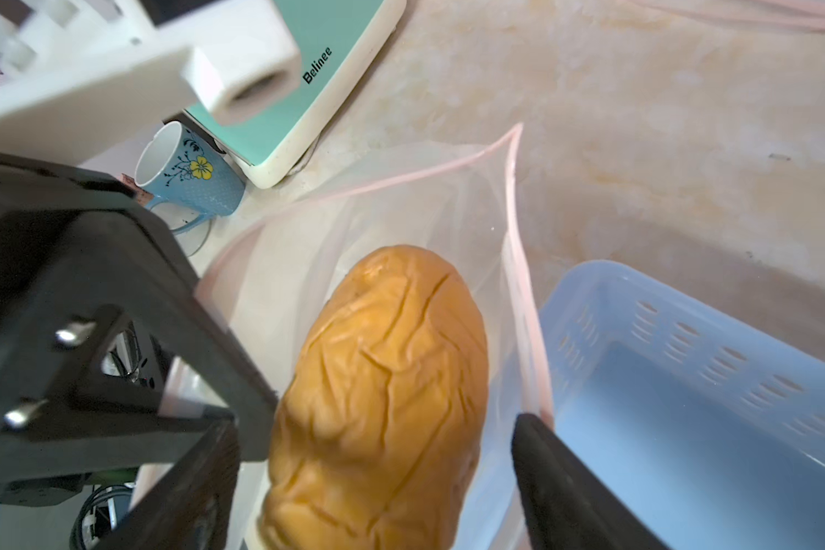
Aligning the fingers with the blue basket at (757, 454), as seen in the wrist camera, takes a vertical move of 7.1 centimeters down.
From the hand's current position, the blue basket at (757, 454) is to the right.
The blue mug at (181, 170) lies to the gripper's left.
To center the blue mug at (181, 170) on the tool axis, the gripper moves 21.6 centimeters left and 3.9 centimeters down.
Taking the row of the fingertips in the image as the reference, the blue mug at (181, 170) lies above it.
